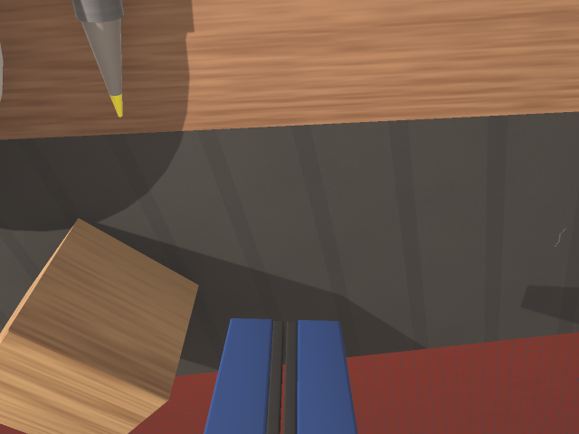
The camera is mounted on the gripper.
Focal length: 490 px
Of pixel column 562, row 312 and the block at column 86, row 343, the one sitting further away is pixel column 562, row 312.
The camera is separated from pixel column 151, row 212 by 14.4 cm.
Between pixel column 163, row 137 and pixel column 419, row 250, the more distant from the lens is pixel column 419, row 250.
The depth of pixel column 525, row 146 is 12.6 cm.
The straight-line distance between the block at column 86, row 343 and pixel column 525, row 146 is 12.3 cm.
